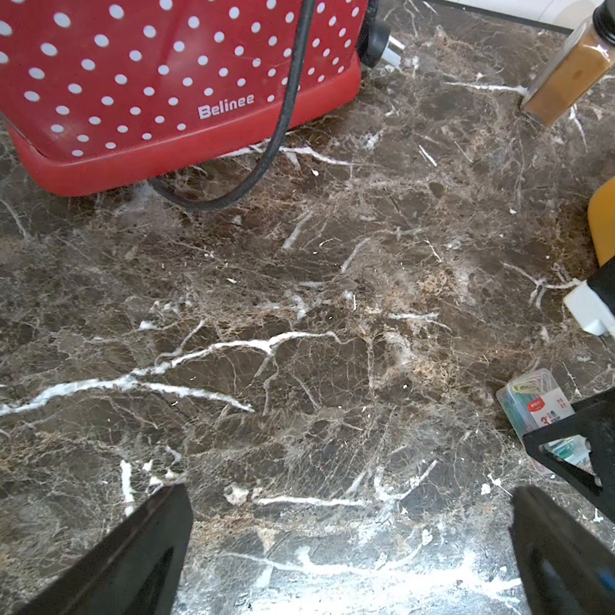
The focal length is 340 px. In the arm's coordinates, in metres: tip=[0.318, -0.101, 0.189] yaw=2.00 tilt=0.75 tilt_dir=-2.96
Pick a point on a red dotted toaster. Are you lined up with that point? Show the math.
Red dotted toaster: at (129, 88)
Spot straight below the gripper: (297, 438)
Offset right in the picture ≈ -0.113 m
Offset up in the picture ≈ 0.195 m
Picture right, in the arm's axes = (cos(yaw), sin(yaw)) = (cos(2.00), sin(2.00)) = (-0.416, 0.909)
Picture up, in the arm's axes = (-sin(yaw), cos(yaw)) = (-0.909, -0.416)
Move = offset right × picture right + offset up × picture up = -0.113 × (-0.416, 0.909) + 0.195 × (-0.909, -0.416) = (-0.130, -0.184) m
Goal = tip + move = (0.318, -0.101) + (-0.130, -0.184) = (0.188, -0.285) m
Length of the move = √((-0.130)² + (-0.184)²) = 0.225 m
Lined up (within 0.02 m)? 0.225 ≥ 0.02, so no
